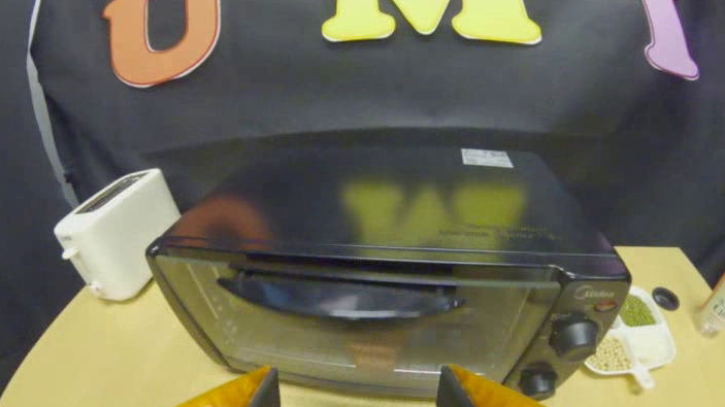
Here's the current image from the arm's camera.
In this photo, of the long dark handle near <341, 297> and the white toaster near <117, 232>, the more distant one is the white toaster.
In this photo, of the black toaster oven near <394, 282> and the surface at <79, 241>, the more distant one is the surface at <79, 241>.
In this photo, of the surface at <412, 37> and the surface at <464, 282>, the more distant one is the surface at <412, 37>.
